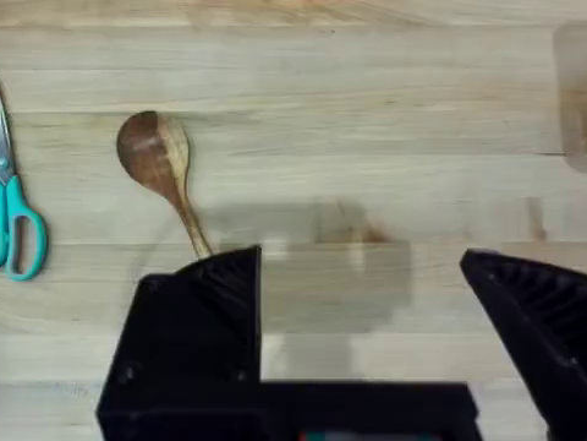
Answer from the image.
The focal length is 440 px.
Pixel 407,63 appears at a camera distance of 0.48 m.
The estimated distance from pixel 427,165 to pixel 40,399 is 0.46 m.
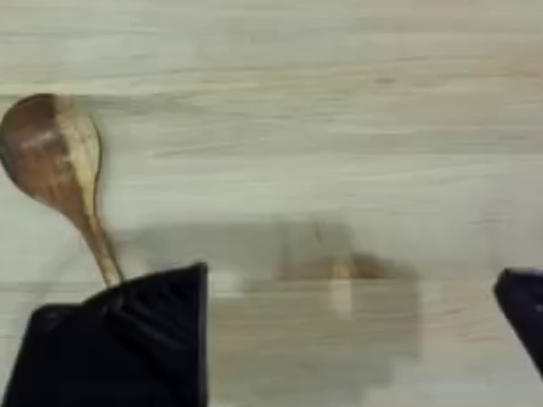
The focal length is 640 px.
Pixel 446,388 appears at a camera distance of 0.46 m.
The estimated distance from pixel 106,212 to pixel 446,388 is 0.27 m.
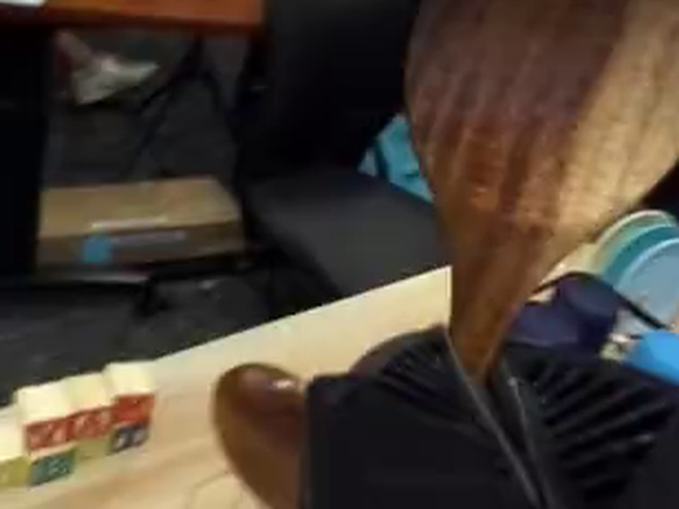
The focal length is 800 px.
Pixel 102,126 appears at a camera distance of 2.62 m.
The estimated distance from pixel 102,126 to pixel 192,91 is 0.41 m.
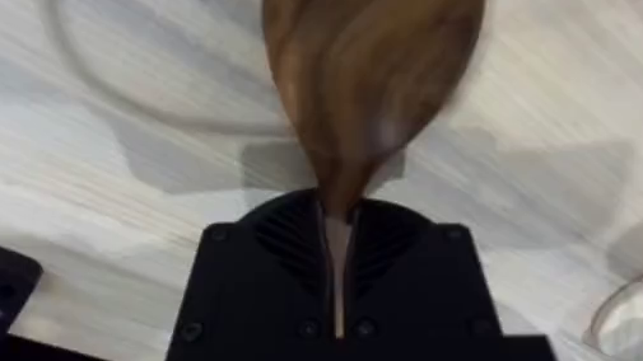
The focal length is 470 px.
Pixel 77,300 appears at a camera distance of 0.24 m.
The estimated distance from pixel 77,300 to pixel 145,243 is 0.06 m.
